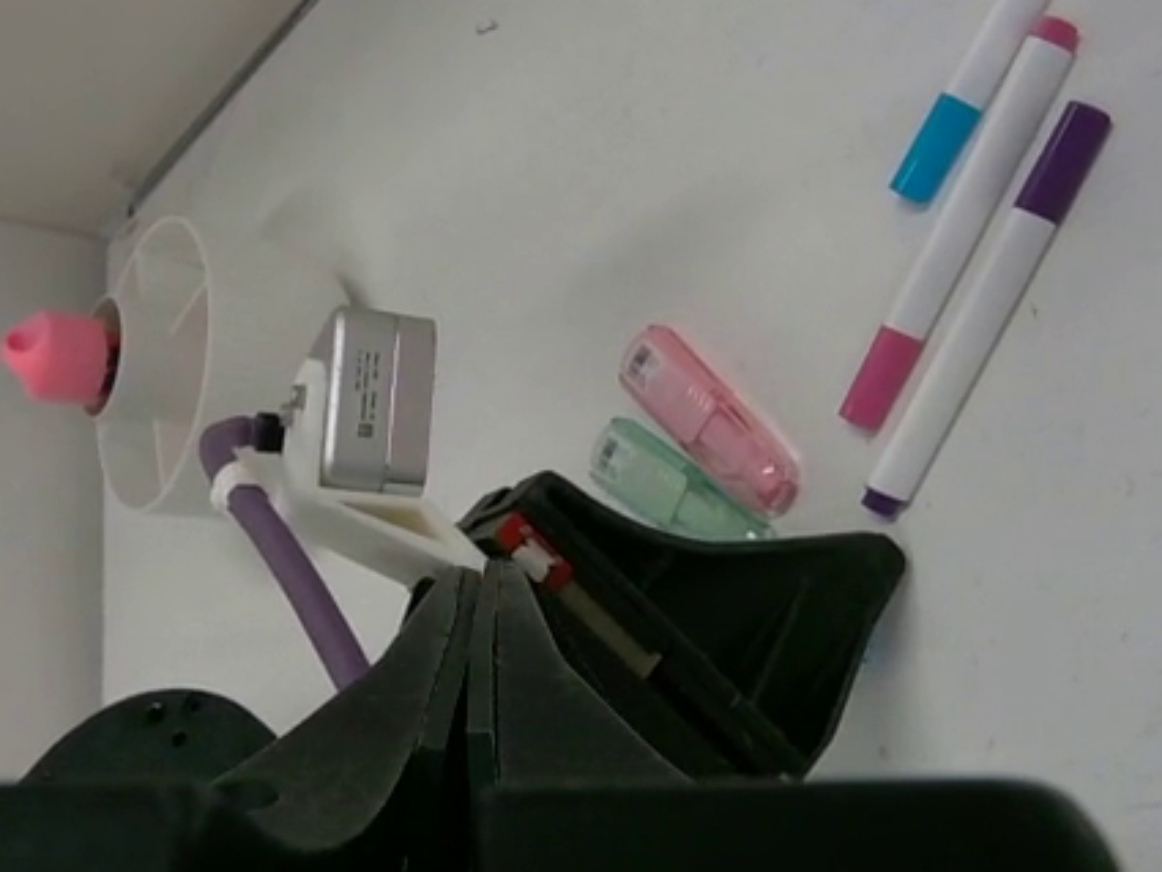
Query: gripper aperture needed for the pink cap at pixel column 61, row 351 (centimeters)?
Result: 4.7 centimeters
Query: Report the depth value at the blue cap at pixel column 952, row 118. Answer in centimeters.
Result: 30.8 centimeters
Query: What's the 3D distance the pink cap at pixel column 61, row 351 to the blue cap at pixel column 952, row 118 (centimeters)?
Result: 38.4 centimeters
